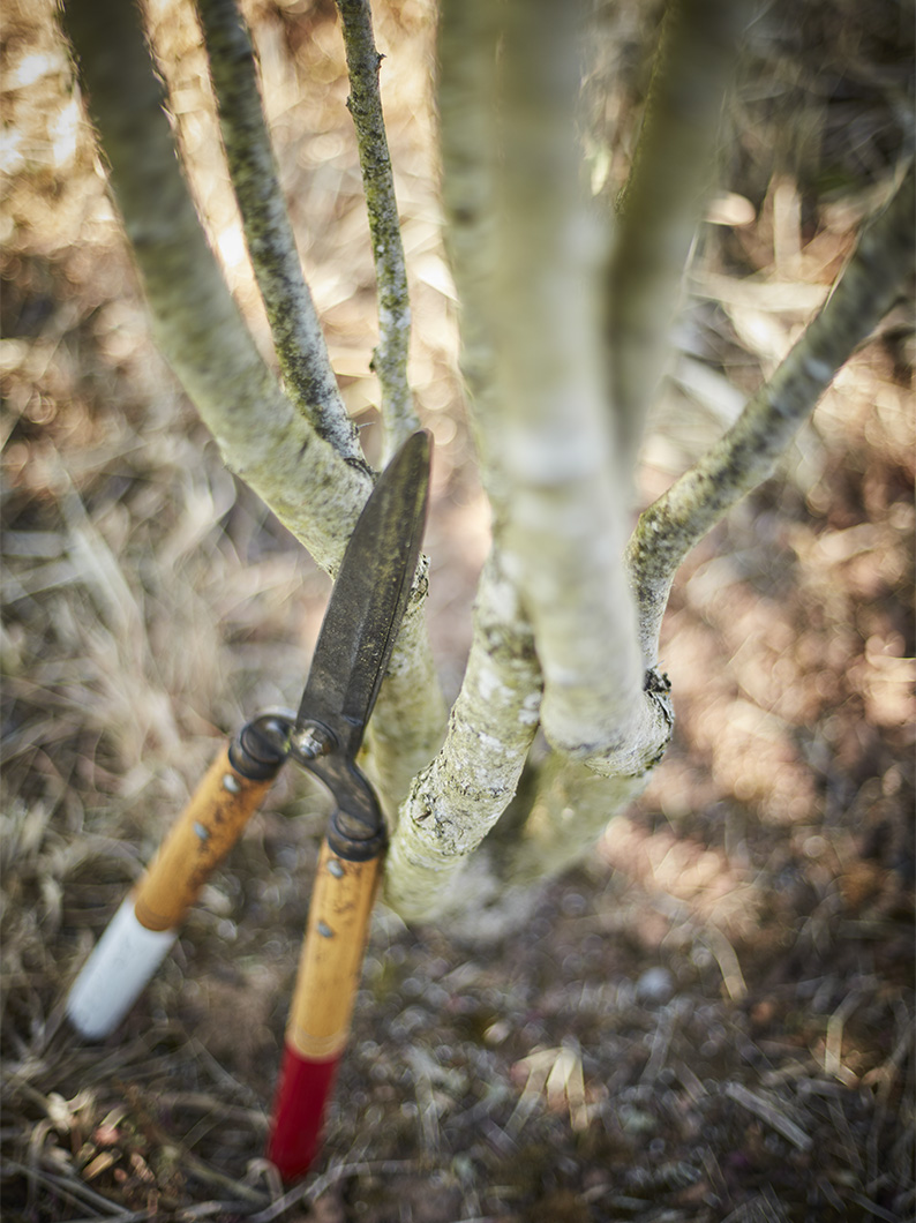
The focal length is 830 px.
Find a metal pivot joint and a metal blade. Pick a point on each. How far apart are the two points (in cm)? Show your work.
Metal pivot joint: at (324, 766), depth ≈ 45.3 cm
Metal blade: at (369, 600), depth ≈ 40.5 cm
Offset across the image ≈ 9.4 cm
Depth offset = 45.3 - 40.5 = 4.8 cm
Straight-line distance = sqrt(offset across the image^2 + depth offset^2) = sqrt(9.4^2 + 4.8^2) = 10.6 cm
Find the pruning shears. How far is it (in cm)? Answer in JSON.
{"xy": [342, 841], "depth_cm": 46.1}
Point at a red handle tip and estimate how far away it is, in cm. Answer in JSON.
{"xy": [300, 1112], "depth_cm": 52.5}
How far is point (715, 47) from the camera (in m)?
0.238
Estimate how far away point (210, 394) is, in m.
0.307
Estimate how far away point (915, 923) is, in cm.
70.1
